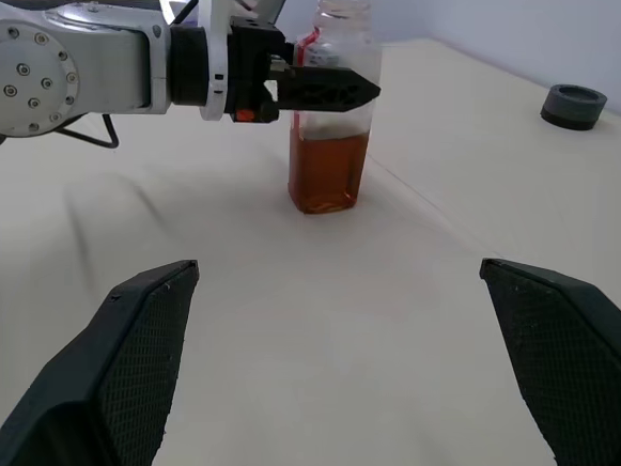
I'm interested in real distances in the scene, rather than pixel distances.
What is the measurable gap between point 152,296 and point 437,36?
2.840 feet

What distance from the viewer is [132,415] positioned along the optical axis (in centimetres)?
6.4

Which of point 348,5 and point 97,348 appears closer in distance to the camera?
point 97,348

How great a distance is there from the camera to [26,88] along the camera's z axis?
21.5cm

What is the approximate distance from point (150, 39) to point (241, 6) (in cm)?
6.0

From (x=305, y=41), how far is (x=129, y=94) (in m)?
0.117

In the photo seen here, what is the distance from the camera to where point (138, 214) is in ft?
1.107

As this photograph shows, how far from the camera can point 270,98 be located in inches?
11.09

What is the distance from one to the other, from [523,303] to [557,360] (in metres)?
0.014

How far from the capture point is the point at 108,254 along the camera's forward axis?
0.298 meters

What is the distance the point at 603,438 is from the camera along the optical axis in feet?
0.210

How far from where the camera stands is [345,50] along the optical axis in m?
0.269

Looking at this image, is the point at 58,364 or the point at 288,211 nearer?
the point at 58,364

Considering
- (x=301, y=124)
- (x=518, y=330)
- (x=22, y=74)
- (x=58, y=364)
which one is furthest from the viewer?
(x=301, y=124)

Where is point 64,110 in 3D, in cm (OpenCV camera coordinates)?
(-13.8, -6.9, 23.2)

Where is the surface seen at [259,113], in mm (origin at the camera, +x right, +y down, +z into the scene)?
(-34, -80, 284)

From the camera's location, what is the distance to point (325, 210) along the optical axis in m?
0.354

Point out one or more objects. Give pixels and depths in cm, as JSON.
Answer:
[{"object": "drink", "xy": [329, 170], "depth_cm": 33.3}, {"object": "bottle", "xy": [329, 115], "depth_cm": 30.4}]
